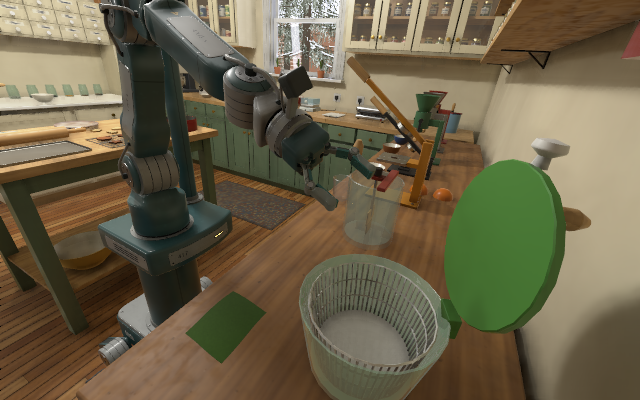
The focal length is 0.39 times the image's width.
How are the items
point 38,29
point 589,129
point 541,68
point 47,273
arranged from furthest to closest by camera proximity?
1. point 38,29
2. point 47,273
3. point 541,68
4. point 589,129

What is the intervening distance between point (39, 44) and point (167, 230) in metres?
3.140

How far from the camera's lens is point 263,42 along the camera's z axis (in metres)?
3.059

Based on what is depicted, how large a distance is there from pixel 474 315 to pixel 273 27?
3.467 m

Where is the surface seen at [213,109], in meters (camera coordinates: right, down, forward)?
(-1.217, -1.034, 3.049)

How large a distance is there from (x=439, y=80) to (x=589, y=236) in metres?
2.446

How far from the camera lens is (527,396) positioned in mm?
432

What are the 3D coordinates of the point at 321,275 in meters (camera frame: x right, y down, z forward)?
(0.002, 0.122, 0.431)

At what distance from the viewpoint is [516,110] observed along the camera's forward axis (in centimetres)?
115.2

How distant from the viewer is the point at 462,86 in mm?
2377

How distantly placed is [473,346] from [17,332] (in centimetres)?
202.4

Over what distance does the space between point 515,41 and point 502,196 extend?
705mm

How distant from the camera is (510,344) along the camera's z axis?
18.53 inches

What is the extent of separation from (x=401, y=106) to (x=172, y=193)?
96.53 inches

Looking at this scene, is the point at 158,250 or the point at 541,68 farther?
the point at 541,68

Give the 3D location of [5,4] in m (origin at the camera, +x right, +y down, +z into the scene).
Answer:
(-2.467, -1.533, 2.092)

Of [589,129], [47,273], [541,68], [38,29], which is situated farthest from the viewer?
[38,29]

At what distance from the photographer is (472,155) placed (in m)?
1.645

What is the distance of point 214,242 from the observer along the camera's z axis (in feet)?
2.752

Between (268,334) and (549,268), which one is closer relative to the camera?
(549,268)

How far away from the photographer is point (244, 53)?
127.93 inches

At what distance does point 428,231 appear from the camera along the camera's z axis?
0.796 metres

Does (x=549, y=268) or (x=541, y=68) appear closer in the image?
(x=549, y=268)
